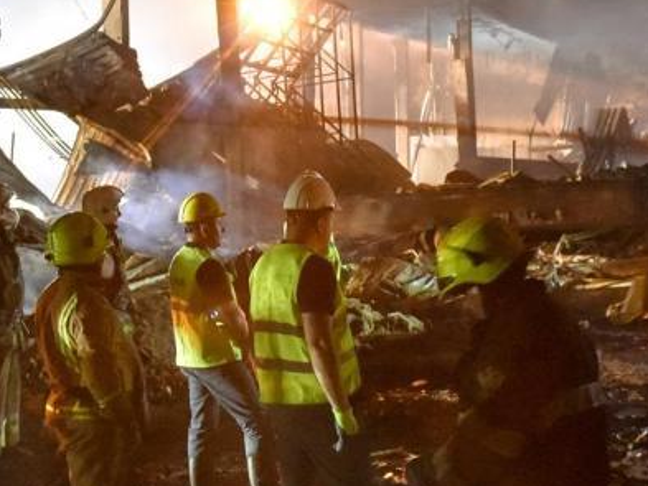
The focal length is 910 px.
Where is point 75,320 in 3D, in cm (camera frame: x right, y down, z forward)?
(-145, 44, 515)

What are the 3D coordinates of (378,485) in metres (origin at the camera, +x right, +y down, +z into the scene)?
(0.39, 1.88, 7.20)

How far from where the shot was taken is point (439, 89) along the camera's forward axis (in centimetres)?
4238

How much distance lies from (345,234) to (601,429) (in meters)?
13.6

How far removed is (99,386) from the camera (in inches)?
203

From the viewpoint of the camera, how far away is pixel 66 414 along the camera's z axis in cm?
521

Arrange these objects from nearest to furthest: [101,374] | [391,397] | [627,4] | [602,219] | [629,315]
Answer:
[629,315] → [101,374] → [391,397] → [602,219] → [627,4]

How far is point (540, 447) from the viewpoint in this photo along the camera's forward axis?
332 centimetres

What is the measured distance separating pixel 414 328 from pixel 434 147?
24.9 m

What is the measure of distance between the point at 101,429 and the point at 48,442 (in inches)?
134

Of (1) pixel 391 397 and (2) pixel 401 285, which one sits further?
(2) pixel 401 285

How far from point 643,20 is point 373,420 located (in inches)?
1394

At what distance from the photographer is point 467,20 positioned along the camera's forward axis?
27366mm

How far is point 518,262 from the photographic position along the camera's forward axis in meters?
3.48

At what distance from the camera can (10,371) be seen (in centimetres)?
668

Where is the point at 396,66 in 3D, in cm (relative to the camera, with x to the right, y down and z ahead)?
(340, -871, 4497)

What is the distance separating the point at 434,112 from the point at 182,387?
111ft

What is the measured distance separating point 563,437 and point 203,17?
148 ft

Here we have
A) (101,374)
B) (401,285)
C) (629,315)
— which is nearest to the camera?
(629,315)

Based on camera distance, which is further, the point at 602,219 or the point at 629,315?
the point at 602,219

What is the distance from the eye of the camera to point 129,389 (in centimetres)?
530

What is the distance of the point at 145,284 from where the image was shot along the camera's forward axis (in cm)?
1036

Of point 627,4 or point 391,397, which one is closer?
point 391,397
